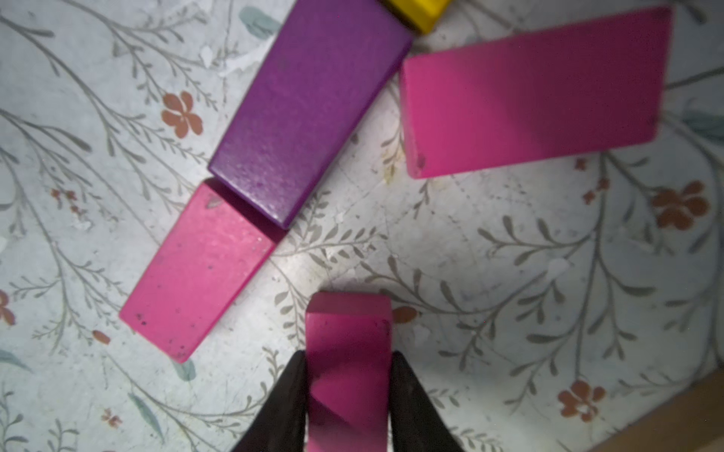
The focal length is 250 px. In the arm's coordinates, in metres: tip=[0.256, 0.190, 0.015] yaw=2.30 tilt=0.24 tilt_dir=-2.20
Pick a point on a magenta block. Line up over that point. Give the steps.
Magenta block: pixel (348, 324)
Where the gripper would land: (352, 366)
Gap right in the picture ≈ -0.001 m
Gap up in the picture ≈ 0.023 m
Picture right, in the arm's axes = (cos(yaw), sin(yaw)) = (cos(2.30), sin(2.30)) = (-0.666, 0.746)
Picture up, in the arm's axes = (-sin(yaw), cos(yaw)) = (-0.746, -0.666)
Move = gap right * picture right + gap up * picture up = -0.001 * (-0.666, 0.746) + 0.023 * (-0.746, -0.666) = (-0.016, -0.016) m
Target = tip + move = (0.256, 0.190) + (-0.016, -0.016) = (0.240, 0.174) m
Length of the move = sqrt((-0.016)^2 + (-0.016)^2) = 0.023 m
Lined up before the move (within 0.02 m)? 0.023 >= 0.02, so no
